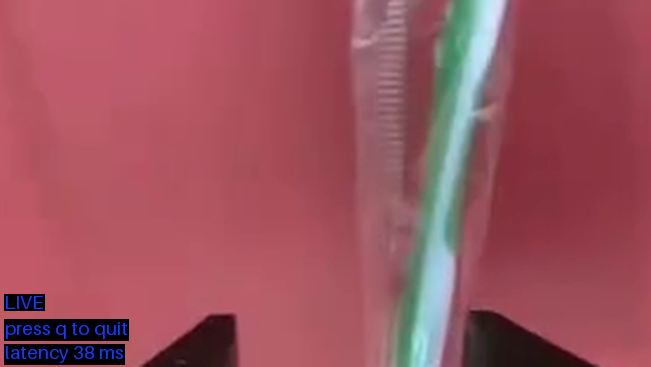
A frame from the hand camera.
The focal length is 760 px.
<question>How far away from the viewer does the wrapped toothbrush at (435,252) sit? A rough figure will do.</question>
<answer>120 mm</answer>
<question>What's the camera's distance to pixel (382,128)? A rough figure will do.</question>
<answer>118 mm</answer>
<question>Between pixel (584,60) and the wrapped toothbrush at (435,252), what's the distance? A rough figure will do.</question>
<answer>36 mm</answer>
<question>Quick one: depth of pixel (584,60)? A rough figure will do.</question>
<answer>112 mm</answer>
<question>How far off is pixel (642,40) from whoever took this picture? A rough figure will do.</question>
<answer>109 mm</answer>
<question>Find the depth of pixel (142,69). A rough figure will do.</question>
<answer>121 mm</answer>
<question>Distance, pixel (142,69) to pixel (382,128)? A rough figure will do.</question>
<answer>39 mm</answer>
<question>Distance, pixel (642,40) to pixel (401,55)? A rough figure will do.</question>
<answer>33 mm</answer>
